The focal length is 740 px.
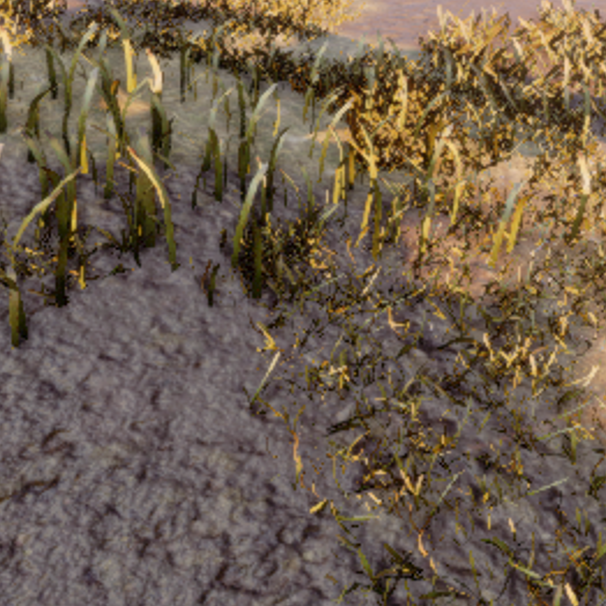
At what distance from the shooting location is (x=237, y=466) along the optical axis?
5.20 m

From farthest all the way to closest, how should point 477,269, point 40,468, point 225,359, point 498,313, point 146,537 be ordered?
point 477,269, point 498,313, point 225,359, point 40,468, point 146,537

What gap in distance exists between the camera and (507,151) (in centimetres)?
950

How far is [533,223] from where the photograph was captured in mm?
7754

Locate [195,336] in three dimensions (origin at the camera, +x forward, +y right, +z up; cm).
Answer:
(625, -78, -24)

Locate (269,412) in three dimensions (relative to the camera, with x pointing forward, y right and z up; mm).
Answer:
(5605, -183, -773)

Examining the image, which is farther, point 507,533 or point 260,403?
point 260,403

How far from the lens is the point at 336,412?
563cm

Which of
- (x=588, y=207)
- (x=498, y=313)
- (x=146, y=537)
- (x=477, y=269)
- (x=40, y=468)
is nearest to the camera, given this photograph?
(x=146, y=537)

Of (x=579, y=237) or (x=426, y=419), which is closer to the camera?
(x=426, y=419)

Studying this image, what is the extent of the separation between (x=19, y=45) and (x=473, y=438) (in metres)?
8.66

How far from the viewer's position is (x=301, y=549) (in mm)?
4695

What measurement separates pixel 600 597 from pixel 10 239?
18.4 feet

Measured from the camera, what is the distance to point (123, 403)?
563 centimetres

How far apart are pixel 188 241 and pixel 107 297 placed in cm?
106

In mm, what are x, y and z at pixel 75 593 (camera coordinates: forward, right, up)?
(4484, -1138, -1525)

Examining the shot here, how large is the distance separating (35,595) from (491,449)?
2.91 m

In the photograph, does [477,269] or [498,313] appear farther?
[477,269]

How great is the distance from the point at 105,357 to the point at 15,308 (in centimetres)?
69

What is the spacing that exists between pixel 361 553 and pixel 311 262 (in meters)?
3.22

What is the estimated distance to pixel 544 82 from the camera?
11.5 meters

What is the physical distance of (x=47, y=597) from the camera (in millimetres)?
4460

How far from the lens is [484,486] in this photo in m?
4.78
